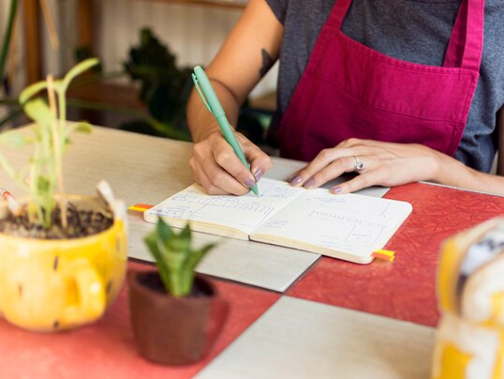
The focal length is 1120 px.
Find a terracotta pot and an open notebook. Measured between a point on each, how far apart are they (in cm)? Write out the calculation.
Terracotta pot: pixel (174, 319), depth ≈ 80.8 cm
Open notebook: pixel (290, 218), depth ≈ 108.2 cm
Difference in the image plane ≈ 10.7 cm
Depth difference = 108.2 − 80.8 = 27.4 cm
Total distance = √(difference in the image plane² + depth difference²) = √(10.7² + 27.4²) = 29.4 cm
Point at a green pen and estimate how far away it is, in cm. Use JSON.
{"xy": [218, 114], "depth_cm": 115.1}
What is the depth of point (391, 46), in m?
1.384
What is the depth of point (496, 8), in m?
1.326
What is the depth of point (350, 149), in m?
1.229
